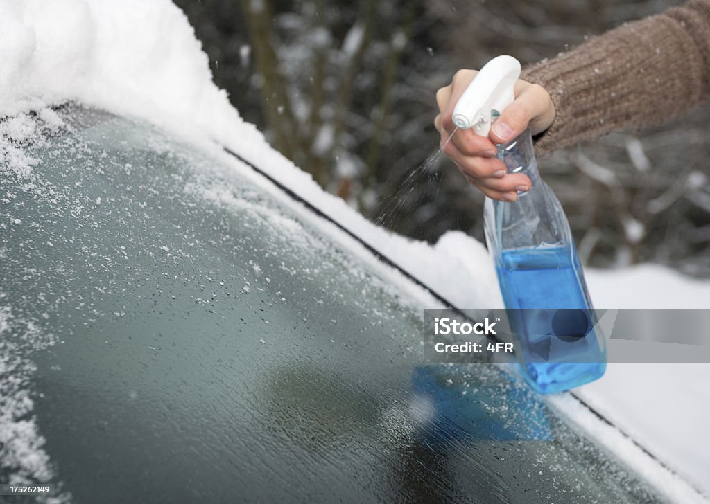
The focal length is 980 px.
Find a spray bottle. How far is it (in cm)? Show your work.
Location: (534, 252)
Endpoints: (483, 67), (568, 388)
Apparent span = sqrt((568 - 483)^2 + (388 - 67)^2) = 332 px
Real span ≈ 28.8 cm
Depth = focal length * real span / apparent span = 980 * 28.8 / 332 = 85.0 cm
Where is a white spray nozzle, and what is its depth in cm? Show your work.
Location: (487, 94)
Endpoints: (462, 128), (513, 57)
Apparent span = sqrt((513 - 462)^2 + (128 - 57)^2) = 87 px
Real span ≈ 6.9 cm
Depth = focal length * real span / apparent span = 980 * 6.9 / 87 = 77.7 cm
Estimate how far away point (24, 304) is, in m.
0.623
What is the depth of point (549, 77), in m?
0.981
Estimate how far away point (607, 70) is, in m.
1.075
